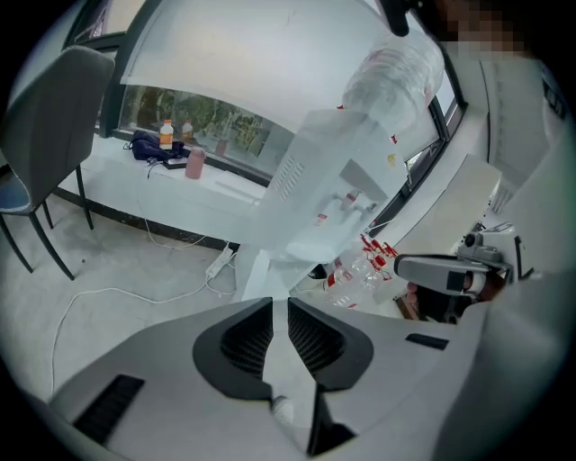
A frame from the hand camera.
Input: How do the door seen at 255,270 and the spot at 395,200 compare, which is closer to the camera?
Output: The door seen at 255,270
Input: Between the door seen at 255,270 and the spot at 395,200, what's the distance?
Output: 66.8 inches
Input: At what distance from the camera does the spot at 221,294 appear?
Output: 23.7 inches
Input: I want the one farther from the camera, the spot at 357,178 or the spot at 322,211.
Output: The spot at 322,211
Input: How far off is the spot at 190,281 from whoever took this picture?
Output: 22.1 inches
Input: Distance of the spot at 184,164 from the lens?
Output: 21.1 inches
